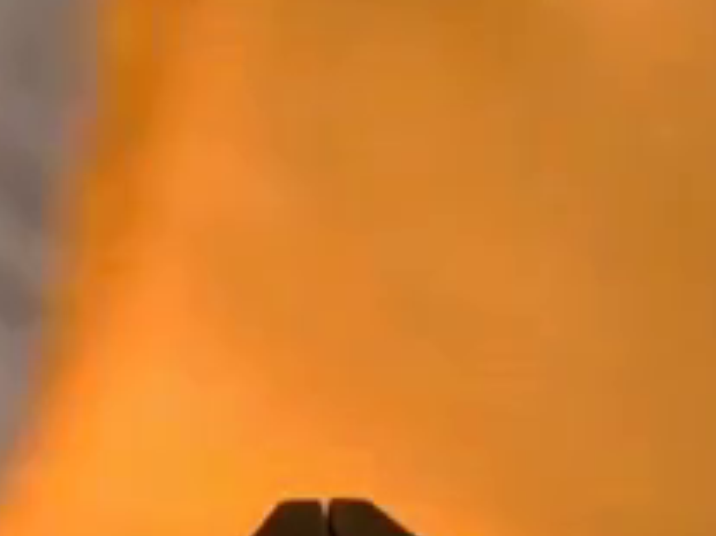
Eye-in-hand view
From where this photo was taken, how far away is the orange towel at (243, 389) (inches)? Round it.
That's 6 inches.
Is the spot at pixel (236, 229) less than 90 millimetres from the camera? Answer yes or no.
No
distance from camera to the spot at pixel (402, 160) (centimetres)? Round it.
Somewhere near 16 centimetres.
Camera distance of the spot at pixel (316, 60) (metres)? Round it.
Roughly 0.16 metres.
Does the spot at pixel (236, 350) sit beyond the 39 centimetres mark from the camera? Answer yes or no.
No
